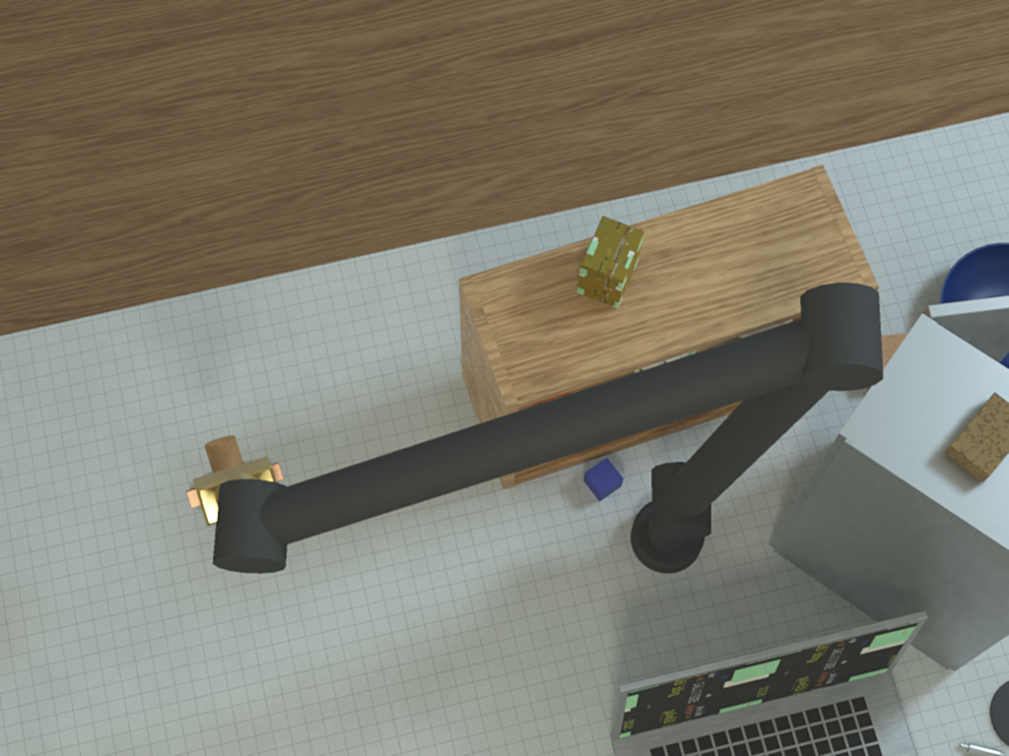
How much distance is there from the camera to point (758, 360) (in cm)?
142.3

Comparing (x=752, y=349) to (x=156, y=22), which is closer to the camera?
(x=752, y=349)

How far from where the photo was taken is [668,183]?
3.26m

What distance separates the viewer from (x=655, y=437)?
211.3 centimetres

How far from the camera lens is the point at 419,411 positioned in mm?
2128

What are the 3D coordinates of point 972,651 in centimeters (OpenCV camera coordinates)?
(53.1, 31.0, 191.7)

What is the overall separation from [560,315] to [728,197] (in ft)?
0.78

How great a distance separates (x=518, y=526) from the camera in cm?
207.8

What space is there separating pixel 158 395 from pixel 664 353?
684 millimetres

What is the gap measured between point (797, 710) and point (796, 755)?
0.174 feet

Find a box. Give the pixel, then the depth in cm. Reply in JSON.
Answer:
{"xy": [610, 262], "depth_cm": 177.9}

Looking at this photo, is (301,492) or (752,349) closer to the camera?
(752,349)

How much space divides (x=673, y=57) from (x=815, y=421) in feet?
4.63

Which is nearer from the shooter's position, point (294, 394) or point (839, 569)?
point (839, 569)

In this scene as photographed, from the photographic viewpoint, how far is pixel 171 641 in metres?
2.02

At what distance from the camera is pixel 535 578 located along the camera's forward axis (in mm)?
2056

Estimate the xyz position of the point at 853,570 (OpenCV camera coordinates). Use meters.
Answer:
(0.403, 0.222, 1.947)

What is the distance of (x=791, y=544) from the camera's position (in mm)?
2010
